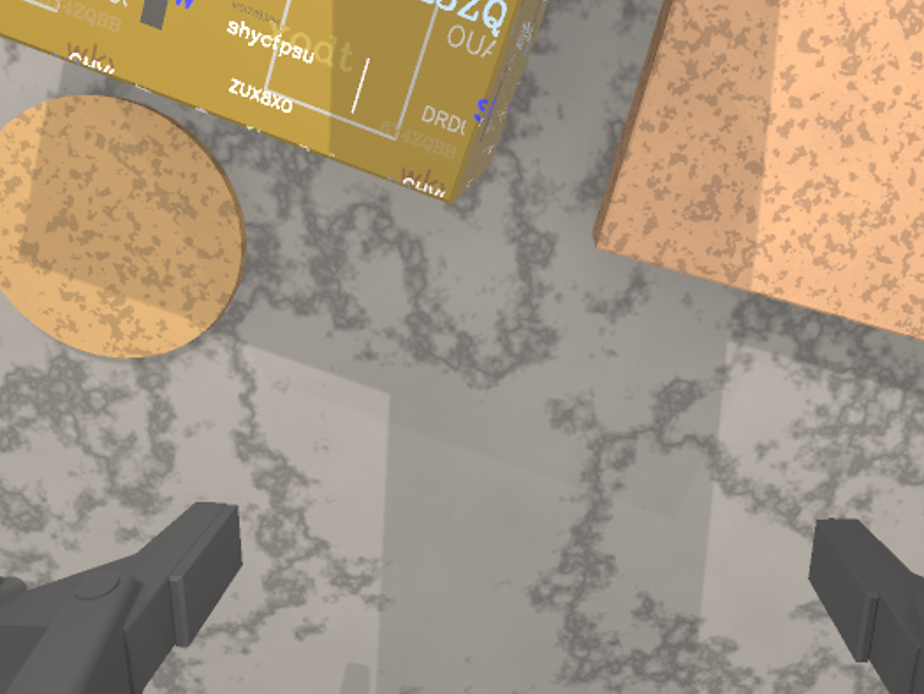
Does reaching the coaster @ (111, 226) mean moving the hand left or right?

Left.

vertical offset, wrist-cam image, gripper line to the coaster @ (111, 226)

0.030 metres up.

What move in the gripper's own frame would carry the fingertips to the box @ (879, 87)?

0.097 metres right, 0.074 metres up, 0.100 metres forward.

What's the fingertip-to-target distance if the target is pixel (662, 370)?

0.138 metres.

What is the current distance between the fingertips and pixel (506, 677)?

0.202 metres.

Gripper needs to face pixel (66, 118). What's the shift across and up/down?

0.149 metres left, 0.065 metres up.

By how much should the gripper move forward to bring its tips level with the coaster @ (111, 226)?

0.127 metres.

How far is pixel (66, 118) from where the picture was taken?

0.217 metres.

